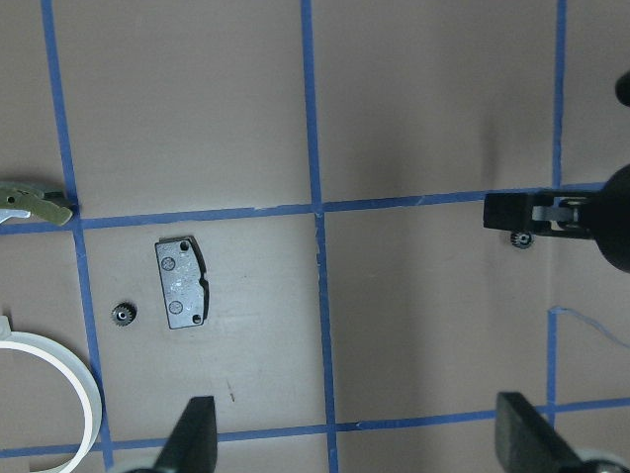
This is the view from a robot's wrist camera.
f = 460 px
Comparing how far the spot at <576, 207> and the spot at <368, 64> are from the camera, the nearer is the spot at <576, 207>.
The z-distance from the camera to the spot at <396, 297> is 0.475 metres.
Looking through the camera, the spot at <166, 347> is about 0.475 metres away.
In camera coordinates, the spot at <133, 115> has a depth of 0.440 metres.
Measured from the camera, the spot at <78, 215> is 0.452 metres away.
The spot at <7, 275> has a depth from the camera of 0.458 metres.
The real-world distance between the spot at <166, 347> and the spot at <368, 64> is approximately 0.348 metres.
